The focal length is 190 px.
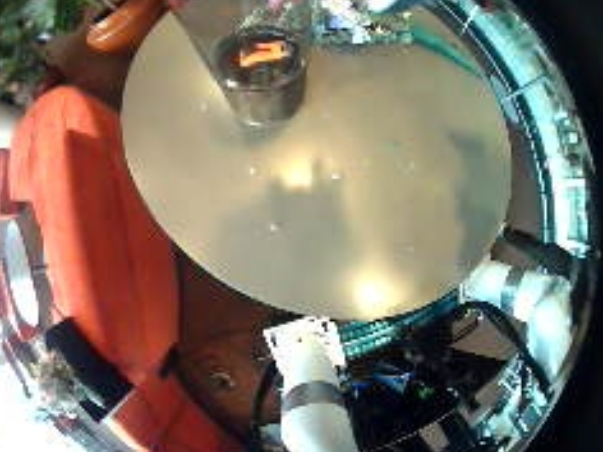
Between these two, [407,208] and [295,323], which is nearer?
[407,208]

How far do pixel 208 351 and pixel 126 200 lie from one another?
103.0cm

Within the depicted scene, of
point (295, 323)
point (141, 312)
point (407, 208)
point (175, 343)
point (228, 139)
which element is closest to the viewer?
point (228, 139)

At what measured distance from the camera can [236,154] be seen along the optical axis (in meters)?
0.258

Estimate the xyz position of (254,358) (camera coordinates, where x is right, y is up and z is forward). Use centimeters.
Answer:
(-26.0, -84.2, 102.0)

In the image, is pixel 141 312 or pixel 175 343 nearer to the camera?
pixel 141 312

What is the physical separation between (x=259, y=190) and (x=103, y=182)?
730 millimetres

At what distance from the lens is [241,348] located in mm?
1005

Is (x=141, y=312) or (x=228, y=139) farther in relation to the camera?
(x=141, y=312)

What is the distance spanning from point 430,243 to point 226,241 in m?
0.327

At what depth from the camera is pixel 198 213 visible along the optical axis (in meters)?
0.256

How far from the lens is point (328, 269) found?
28.1 centimetres

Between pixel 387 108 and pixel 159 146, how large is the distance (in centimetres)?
37.6

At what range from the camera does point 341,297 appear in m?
0.285

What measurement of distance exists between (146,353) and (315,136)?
3.537ft

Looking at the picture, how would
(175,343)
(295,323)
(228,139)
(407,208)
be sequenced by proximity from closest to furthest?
(228,139) → (407,208) → (295,323) → (175,343)

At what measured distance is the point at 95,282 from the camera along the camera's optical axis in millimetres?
382

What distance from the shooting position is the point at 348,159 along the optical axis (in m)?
0.275

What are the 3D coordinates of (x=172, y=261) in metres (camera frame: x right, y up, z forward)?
(-0.691, -0.196, 0.869)

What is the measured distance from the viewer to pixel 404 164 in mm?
285

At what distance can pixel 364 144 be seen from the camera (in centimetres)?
27.7

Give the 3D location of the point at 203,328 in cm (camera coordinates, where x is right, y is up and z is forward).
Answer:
(-57.5, -63.5, 96.7)

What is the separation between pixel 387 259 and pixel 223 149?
29.6 centimetres
